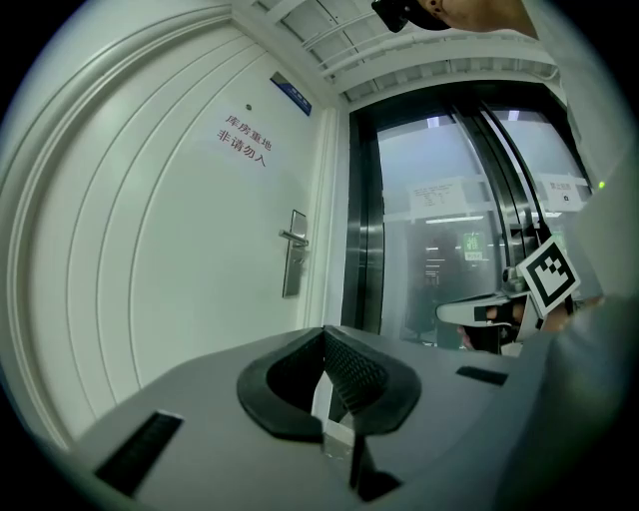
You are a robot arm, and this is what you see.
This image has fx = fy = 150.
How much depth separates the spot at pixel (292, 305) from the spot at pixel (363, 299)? Approx. 28.5 cm
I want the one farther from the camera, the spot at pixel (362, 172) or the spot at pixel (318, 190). The spot at pixel (362, 172)
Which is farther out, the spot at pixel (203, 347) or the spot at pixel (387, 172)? The spot at pixel (387, 172)
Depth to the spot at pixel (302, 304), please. Approx. 57.0 cm
